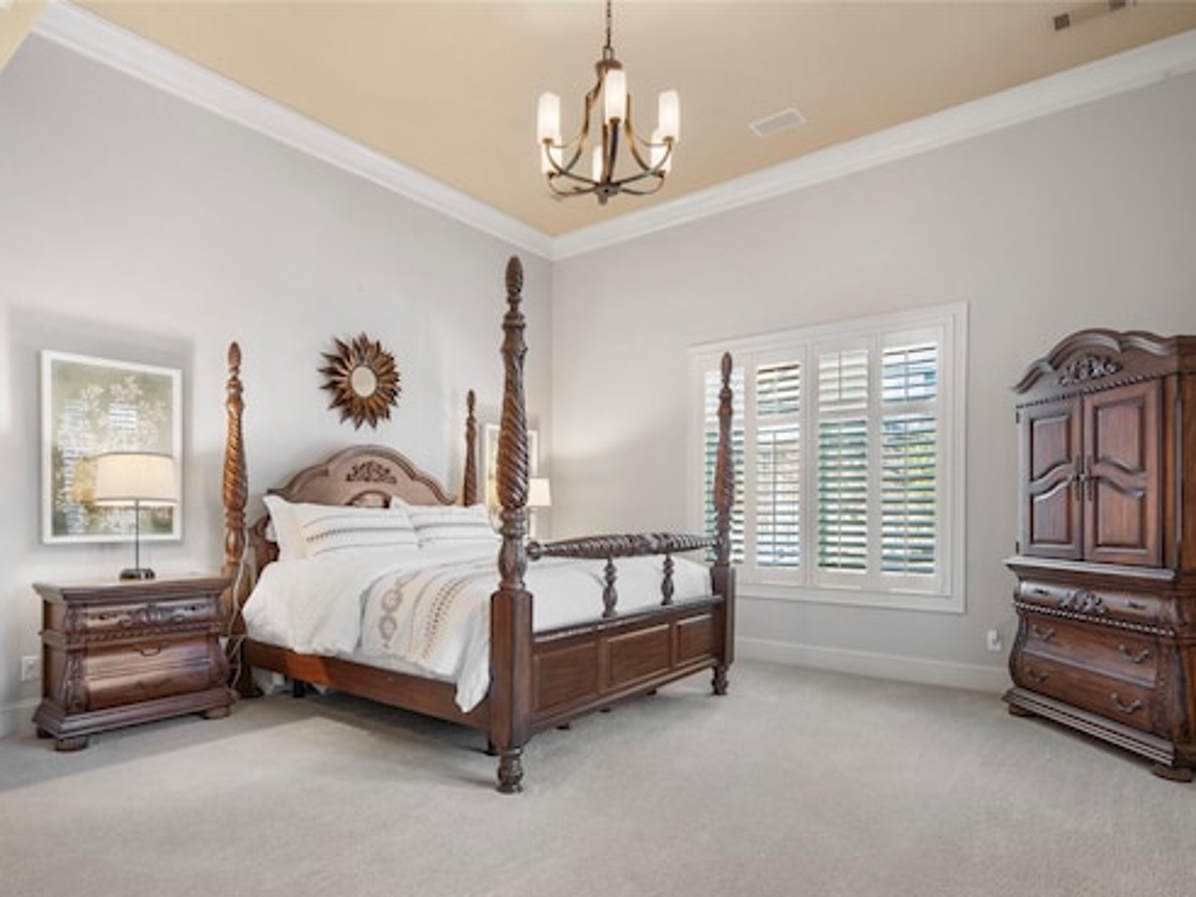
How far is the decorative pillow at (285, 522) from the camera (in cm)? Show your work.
Opposite edges: (279, 495), (282, 559)
Actual size ≈ 37.5 cm
Apparent size = √((282 − 279)² + (559 − 495)²) = 64 px
Focal length ≈ 740 px
Depth = focal length × actual size ÷ apparent size = 740 × 37.5 ÷ 64 = 433.6 cm
